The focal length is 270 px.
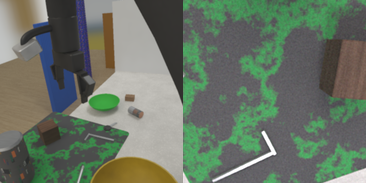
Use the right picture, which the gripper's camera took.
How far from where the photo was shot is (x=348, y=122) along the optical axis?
1.006 feet

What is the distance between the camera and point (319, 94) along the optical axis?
0.976 ft

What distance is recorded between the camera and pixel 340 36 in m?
0.288

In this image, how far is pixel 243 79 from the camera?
286 millimetres

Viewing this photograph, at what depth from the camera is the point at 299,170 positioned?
12.31 inches

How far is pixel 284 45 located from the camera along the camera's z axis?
0.932ft

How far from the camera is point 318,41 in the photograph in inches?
11.29

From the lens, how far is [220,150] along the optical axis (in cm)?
29.8
